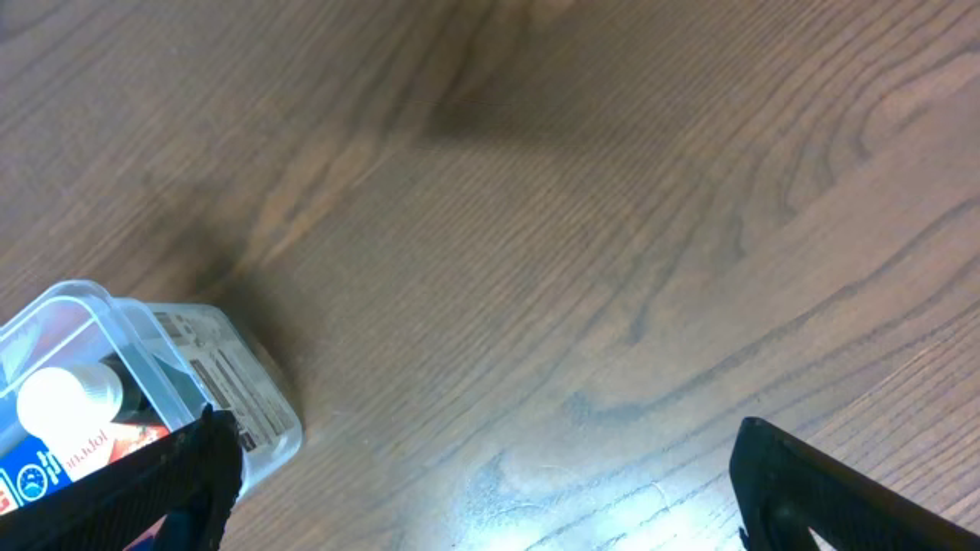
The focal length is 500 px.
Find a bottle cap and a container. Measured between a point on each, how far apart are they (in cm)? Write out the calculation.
Bottle cap: at (69, 398), depth: about 19.8 cm
Container: at (186, 354), depth: about 24.3 cm
Difference in the image plane: about 2.2 cm
Depth difference = 24.3 - 19.8 = 4.5 cm
Distance = sqrt(difference in the image plane^2 + depth difference^2) = sqrt(2.2^2 + 4.5^2) = 5.0 cm
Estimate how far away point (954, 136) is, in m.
0.265
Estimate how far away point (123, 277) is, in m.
0.319
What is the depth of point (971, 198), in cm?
26.3
